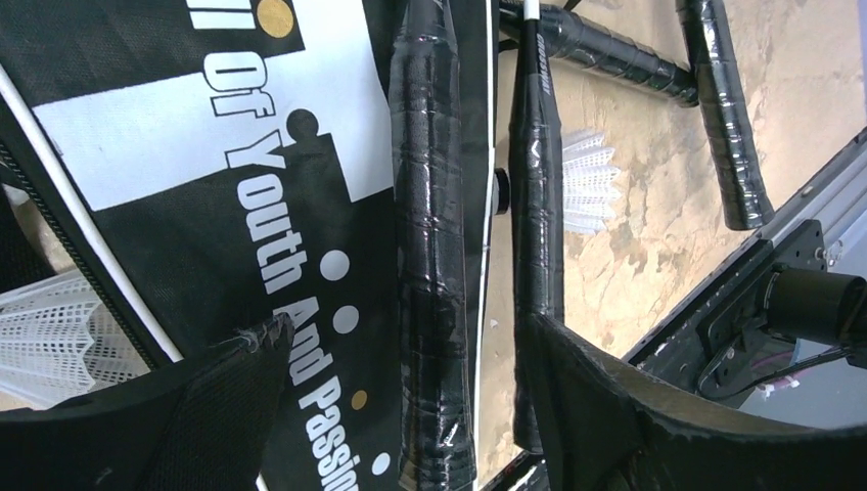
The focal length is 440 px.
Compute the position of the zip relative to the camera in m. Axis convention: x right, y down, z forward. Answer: (-0.110, -0.023, 0.111)
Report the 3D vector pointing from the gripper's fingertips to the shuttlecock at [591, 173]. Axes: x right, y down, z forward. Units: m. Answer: (0.087, -0.065, 0.083)
